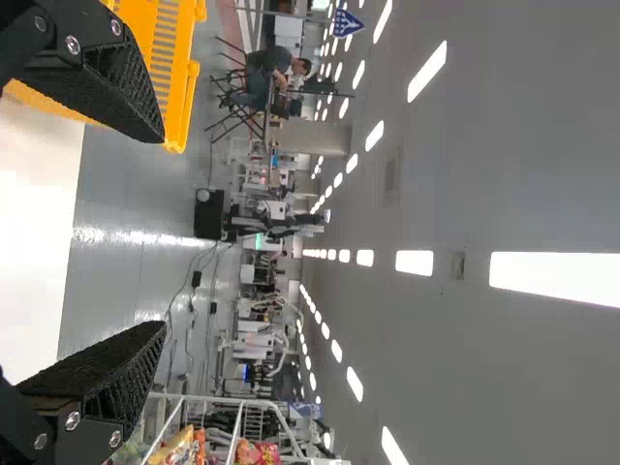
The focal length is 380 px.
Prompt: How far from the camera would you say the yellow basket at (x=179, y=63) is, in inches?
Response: 21.2 inches.

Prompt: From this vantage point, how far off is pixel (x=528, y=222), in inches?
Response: 103.3 inches.

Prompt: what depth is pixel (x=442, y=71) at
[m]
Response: 4.316 meters.

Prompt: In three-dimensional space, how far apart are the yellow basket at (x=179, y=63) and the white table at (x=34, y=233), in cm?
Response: 31.7 centimeters.

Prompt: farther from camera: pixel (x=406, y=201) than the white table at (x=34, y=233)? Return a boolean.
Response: True

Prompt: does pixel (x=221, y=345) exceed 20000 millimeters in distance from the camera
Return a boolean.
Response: False

